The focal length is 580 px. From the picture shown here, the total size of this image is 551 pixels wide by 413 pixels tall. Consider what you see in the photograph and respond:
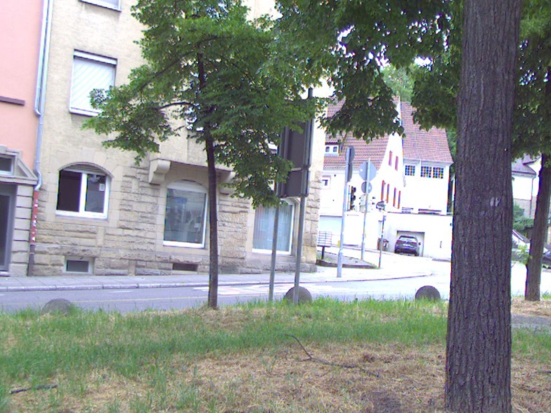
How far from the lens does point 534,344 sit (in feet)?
20.7

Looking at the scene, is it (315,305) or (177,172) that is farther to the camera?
(177,172)

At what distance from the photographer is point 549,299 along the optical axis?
1182 cm

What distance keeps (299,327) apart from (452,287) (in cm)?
263

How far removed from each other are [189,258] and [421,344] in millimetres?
13698

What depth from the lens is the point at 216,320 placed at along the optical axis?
23.5 feet

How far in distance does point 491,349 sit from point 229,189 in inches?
173

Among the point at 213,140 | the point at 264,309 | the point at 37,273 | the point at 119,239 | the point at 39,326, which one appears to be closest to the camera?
the point at 39,326

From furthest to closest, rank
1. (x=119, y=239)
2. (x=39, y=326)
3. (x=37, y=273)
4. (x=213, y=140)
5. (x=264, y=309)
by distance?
1. (x=119, y=239)
2. (x=37, y=273)
3. (x=213, y=140)
4. (x=264, y=309)
5. (x=39, y=326)

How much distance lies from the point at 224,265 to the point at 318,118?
46.1 feet

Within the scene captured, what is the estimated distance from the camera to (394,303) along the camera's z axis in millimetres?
9449

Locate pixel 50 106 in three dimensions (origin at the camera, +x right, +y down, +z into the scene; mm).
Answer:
(-6574, -2780, 16924)

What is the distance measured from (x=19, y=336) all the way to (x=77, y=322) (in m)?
0.87

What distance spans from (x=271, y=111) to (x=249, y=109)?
0.62 meters

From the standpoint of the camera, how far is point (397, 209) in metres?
48.7

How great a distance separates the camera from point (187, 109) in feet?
26.4

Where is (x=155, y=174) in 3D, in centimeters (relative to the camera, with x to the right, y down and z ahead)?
(-378, -94, 1823)

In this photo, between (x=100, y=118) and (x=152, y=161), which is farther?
(x=152, y=161)

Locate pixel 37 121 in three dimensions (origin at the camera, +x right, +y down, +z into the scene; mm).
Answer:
(-6816, -2345, 16602)

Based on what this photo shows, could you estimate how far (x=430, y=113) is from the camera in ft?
20.9

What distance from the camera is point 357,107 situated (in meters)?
5.82

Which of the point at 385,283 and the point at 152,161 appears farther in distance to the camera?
the point at 152,161

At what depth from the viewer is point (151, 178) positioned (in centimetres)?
1838
